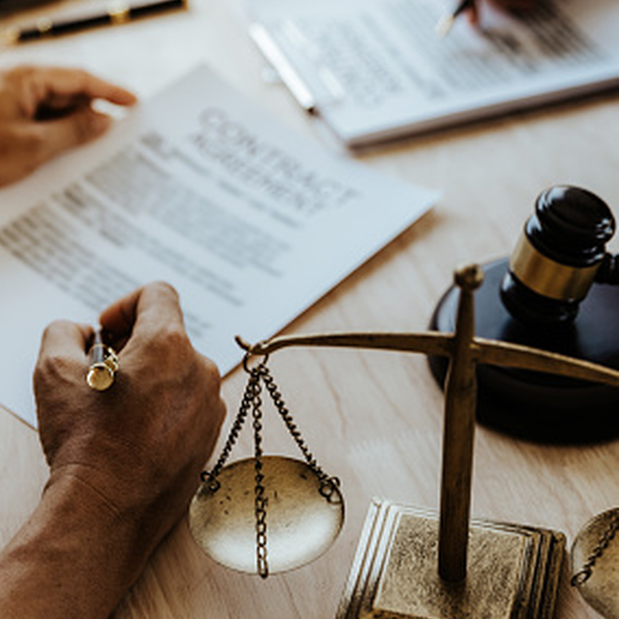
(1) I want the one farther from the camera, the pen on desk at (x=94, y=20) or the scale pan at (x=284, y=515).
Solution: Out of the pen on desk at (x=94, y=20) and the scale pan at (x=284, y=515), the one further from the camera is the pen on desk.
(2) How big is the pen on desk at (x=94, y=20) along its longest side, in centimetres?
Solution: End to end, the pen on desk at (x=94, y=20) spans about 13.3 centimeters.
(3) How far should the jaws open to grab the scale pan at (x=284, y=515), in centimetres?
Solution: Edge to edge, the scale pan at (x=284, y=515) spans 7.4 centimeters.
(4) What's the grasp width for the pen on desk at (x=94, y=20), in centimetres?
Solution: Width-wise, the pen on desk at (x=94, y=20) comes in at 1.1 centimeters.
